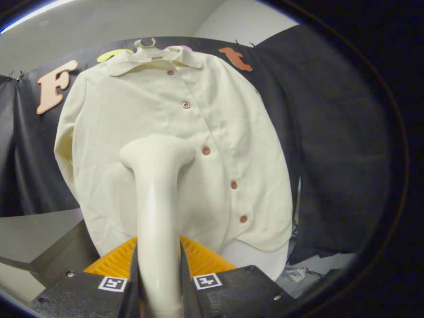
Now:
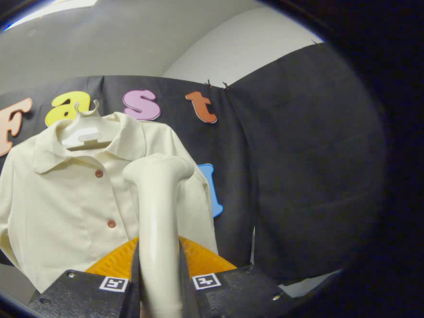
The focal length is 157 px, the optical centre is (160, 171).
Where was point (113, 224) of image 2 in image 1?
[189, 107]
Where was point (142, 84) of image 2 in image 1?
[177, 42]
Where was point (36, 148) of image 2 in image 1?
[109, 65]
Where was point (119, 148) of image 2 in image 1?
[184, 61]
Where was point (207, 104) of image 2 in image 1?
[240, 57]
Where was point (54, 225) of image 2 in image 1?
[131, 110]
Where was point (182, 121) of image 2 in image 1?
hidden
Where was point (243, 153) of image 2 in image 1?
[282, 99]
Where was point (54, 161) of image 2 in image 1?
[130, 67]
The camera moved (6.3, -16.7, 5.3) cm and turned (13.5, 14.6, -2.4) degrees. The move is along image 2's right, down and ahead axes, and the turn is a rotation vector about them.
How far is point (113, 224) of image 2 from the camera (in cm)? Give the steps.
In image 1: (189, 107)
Lens distortion: too large to triangulate
Estimated depth ≈ 23.8 cm
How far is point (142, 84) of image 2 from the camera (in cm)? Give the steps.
In image 1: (177, 42)
Lens distortion: too large to triangulate
Estimated depth ≈ 82.8 cm
